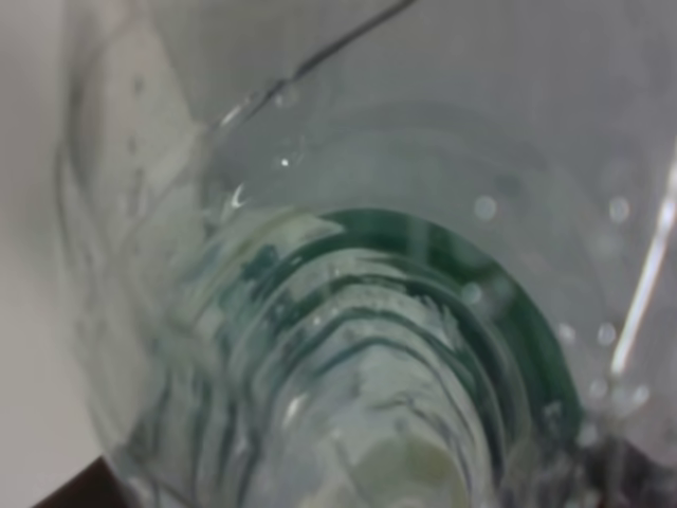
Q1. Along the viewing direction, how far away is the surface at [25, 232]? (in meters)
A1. 0.308 m.

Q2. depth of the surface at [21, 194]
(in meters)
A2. 0.313 m.

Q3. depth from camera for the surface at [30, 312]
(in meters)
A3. 0.298 m.

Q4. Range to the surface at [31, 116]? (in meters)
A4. 0.328 m.

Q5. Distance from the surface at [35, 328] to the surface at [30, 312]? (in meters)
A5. 0.008 m.

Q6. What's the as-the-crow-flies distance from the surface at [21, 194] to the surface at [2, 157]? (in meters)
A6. 0.019 m.

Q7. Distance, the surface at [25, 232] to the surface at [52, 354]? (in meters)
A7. 0.059 m.

